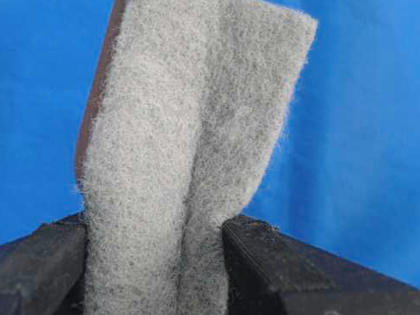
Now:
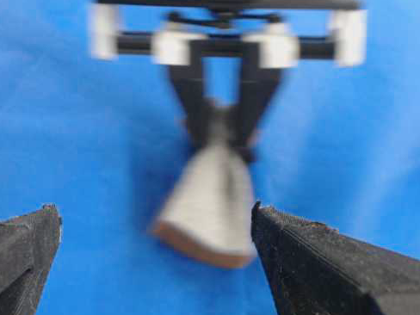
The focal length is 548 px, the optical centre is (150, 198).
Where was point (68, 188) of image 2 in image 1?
hidden
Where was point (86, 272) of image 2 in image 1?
hidden
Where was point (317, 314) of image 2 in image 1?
on the gripper
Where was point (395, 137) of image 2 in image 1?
out of view
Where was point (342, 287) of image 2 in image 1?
on the gripper
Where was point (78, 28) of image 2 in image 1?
out of view
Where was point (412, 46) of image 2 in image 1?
out of view
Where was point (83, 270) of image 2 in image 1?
hidden
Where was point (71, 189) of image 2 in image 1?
hidden
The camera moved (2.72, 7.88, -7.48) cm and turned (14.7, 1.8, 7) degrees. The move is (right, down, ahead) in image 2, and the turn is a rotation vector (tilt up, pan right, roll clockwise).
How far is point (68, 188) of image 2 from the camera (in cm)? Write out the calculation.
Same point in image 1: hidden, so can't triangulate
Depth by eye ≈ 34.0 cm
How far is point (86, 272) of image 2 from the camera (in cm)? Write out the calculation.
Same point in image 1: hidden, so can't triangulate
Depth by eye ≈ 31.7 cm
